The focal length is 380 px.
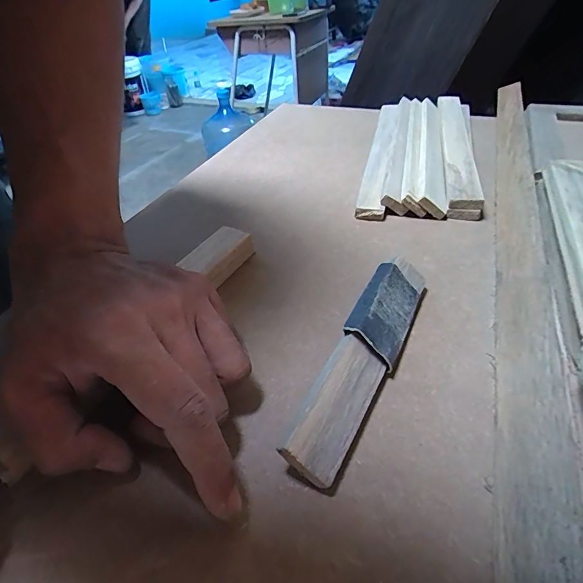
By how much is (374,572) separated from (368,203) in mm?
264

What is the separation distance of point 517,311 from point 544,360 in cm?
4.0

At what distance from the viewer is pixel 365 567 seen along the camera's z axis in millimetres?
147

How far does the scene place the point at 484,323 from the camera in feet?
0.762

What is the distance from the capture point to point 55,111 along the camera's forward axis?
225mm

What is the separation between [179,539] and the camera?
157 mm

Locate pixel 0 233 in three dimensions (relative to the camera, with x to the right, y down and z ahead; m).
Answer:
(-0.376, -0.075, 0.485)

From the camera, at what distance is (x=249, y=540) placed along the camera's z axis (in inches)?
6.13

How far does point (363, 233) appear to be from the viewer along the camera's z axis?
31.4 cm

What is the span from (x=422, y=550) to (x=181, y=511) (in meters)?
0.101

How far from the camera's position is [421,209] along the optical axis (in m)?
0.321

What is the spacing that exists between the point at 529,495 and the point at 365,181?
29.0 cm

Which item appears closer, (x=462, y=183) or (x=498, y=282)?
(x=498, y=282)

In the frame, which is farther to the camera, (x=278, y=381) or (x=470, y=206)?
(x=470, y=206)

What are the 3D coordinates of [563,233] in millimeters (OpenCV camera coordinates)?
(177, -37, 244)

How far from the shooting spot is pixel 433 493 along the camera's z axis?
0.534 ft

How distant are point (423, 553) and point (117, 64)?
33.7 cm

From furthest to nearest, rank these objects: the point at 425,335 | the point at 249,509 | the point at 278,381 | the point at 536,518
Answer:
the point at 425,335 > the point at 278,381 > the point at 249,509 > the point at 536,518

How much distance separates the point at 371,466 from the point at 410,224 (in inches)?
8.50

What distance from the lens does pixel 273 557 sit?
0.151 meters

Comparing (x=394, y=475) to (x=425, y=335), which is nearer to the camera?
(x=394, y=475)

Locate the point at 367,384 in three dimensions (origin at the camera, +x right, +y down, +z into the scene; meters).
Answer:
(0.039, 0.048, 0.195)

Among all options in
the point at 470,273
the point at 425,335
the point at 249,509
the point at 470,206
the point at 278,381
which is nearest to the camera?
the point at 249,509
